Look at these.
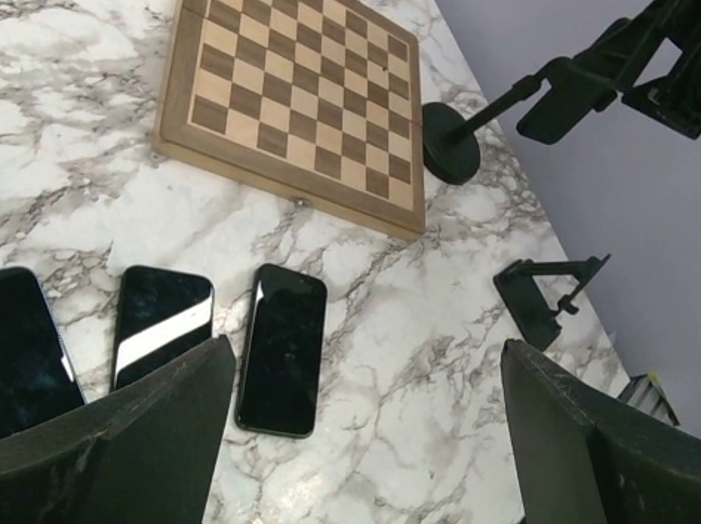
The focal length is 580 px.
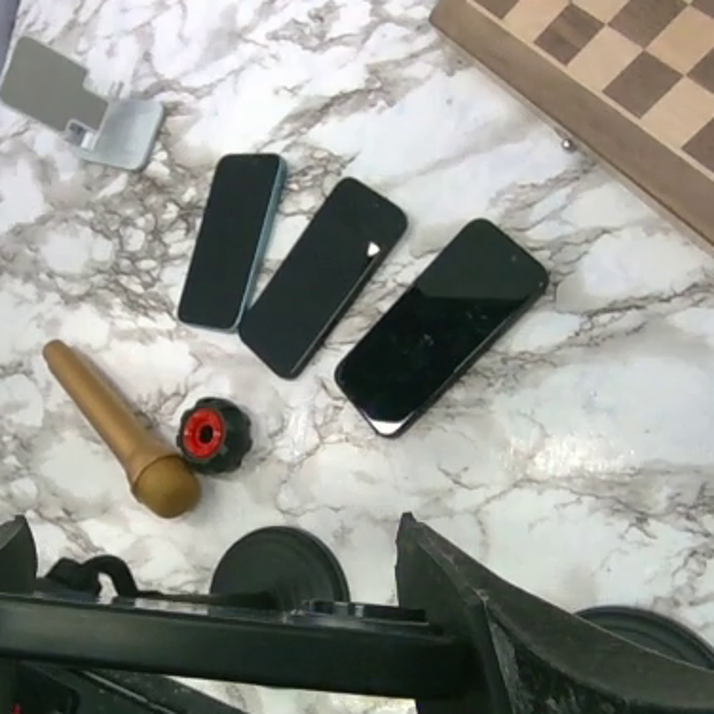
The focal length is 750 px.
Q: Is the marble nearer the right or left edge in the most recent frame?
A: right
